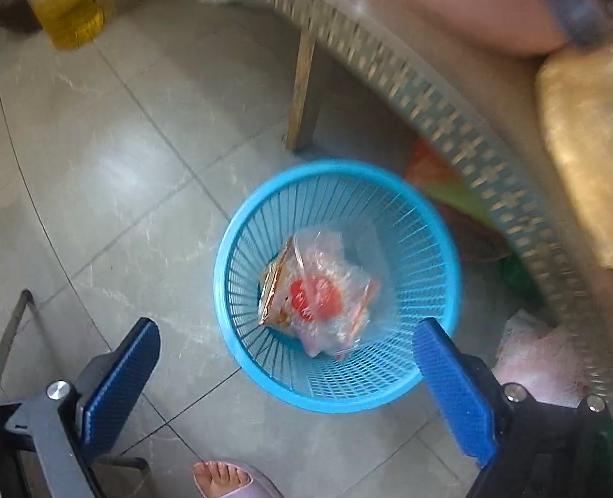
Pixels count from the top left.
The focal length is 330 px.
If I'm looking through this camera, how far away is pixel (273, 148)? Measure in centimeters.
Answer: 56.1 cm
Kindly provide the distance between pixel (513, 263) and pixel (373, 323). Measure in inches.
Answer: 11.9 in
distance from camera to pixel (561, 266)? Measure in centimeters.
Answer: 19.5 cm
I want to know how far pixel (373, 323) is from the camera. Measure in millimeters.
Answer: 455 mm
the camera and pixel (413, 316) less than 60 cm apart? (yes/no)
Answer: Yes
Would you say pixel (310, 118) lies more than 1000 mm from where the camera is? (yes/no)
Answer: No
